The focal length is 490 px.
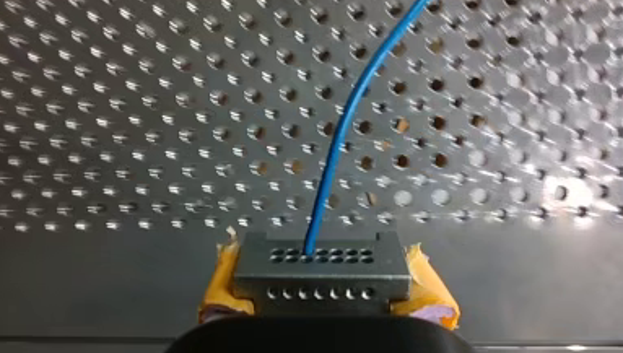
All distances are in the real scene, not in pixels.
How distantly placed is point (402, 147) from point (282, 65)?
80 mm

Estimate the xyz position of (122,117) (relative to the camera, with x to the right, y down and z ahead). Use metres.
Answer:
(-0.110, -0.034, 0.288)

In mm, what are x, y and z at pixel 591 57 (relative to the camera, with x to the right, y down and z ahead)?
(142, -60, 252)

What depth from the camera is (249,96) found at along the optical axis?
27.7 cm

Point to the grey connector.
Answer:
[322,272]

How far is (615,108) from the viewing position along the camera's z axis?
0.251 m

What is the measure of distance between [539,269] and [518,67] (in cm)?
10.7

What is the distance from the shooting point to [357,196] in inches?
10.66

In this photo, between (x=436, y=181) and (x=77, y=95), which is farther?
(x=77, y=95)

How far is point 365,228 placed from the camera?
0.271 metres

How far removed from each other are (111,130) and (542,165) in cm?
24.1

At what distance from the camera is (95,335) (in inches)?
11.66

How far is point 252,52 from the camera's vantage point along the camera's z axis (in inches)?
10.86

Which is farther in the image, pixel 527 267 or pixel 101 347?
pixel 101 347

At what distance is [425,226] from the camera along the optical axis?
10.48 inches

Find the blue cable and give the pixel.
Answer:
[337,148]

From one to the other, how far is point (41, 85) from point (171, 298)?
0.485 ft

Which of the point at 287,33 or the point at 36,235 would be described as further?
the point at 36,235

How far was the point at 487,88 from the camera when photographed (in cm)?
25.9
